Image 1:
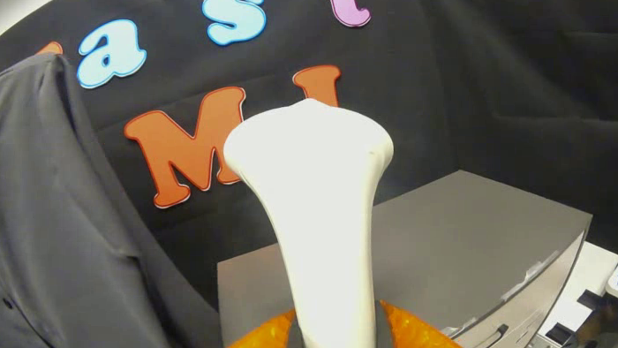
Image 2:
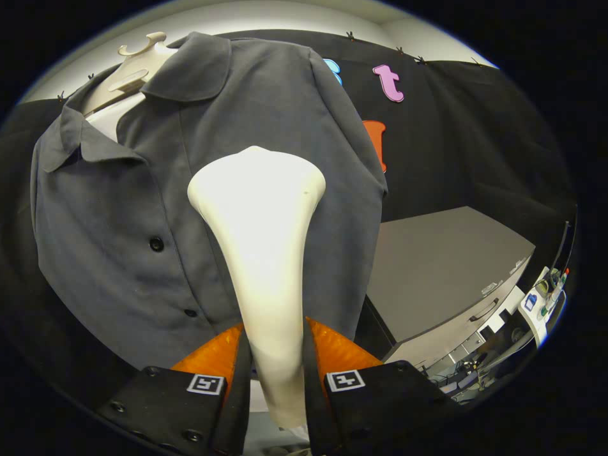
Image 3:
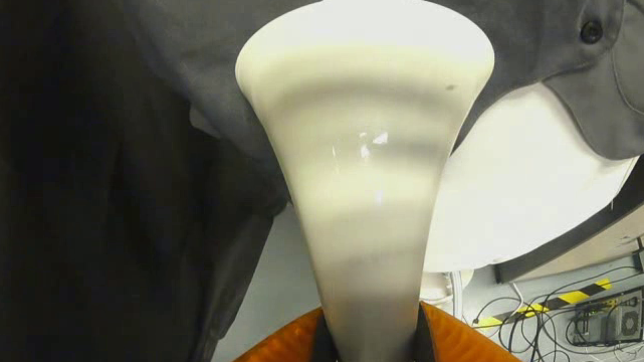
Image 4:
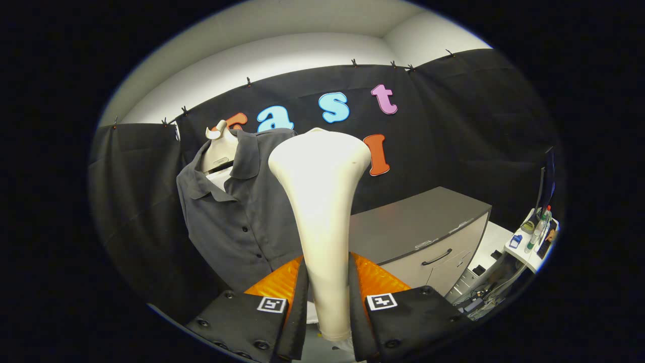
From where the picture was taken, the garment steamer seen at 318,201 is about 4.5 inches away.
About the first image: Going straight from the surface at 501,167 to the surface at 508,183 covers 3.6 inches.
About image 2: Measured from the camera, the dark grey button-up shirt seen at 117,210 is 6.0 inches away.
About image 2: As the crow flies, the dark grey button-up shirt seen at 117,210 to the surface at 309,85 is 10.2 inches.
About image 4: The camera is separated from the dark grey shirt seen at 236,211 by 17.5 inches.
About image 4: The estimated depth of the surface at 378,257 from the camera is 16.8 inches.
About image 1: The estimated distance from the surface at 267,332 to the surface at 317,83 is 40.4 inches.
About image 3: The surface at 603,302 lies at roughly 28.0 inches from the camera.
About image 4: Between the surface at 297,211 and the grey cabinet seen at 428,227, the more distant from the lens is the grey cabinet seen at 428,227.
